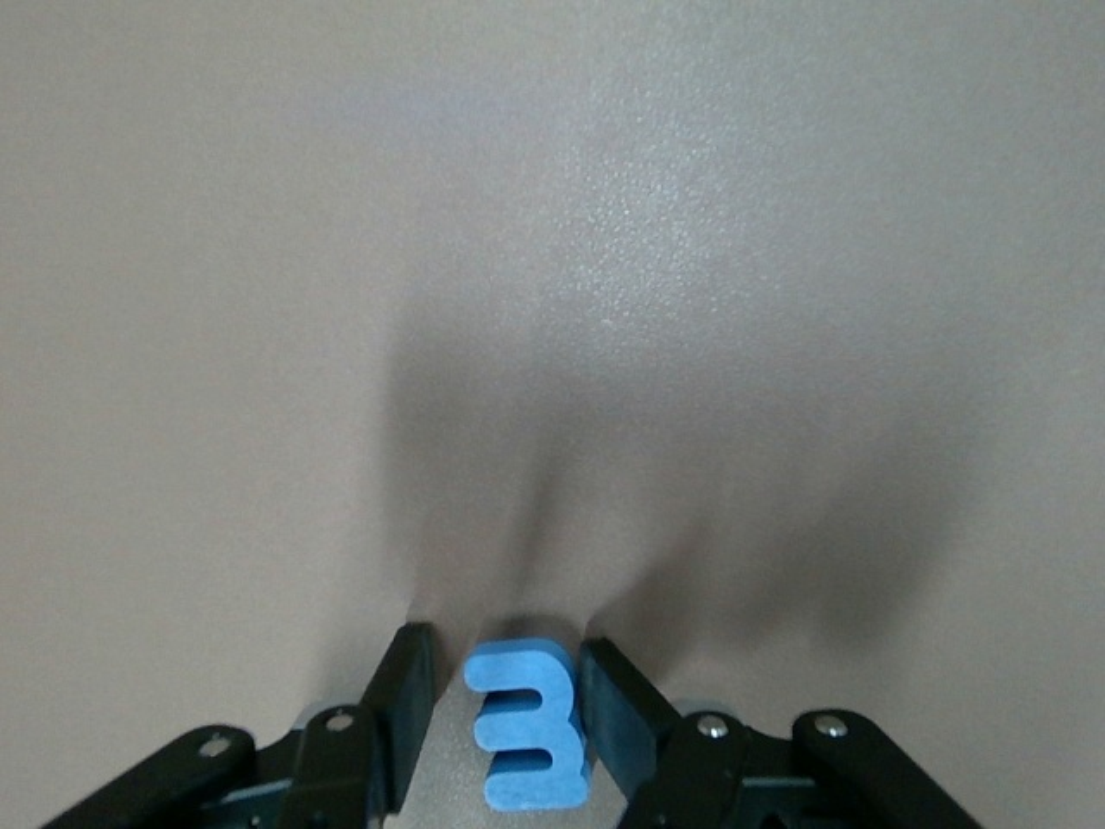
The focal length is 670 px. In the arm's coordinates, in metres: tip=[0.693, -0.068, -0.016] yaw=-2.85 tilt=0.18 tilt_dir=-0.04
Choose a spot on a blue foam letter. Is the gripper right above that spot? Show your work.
Blue foam letter: pixel (527, 721)
Spot straight below the gripper: (512, 660)
Error right in the picture ≈ 0.009 m
Error up in the picture ≈ -0.003 m
Picture right, in the arm's axes = (cos(yaw), sin(yaw)) = (cos(-2.85), sin(-2.85)) = (-0.958, -0.287)
Picture up, in the arm's axes = (-sin(yaw), cos(yaw)) = (0.287, -0.958)
Move = error right × picture right + error up × picture up = 0.009 × (-0.958, -0.287) + (-0.003) × (0.287, -0.958) = (-0.009, 0.000) m
New position = tip + move = (0.693, -0.068) + (-0.009, 0.000) = (0.684, -0.068) m
Distance to move = √((-0.009)² + 0.000²) = 0.009 m
Lined up (within 0.02 m)? 0.009 < 0.02, so yes
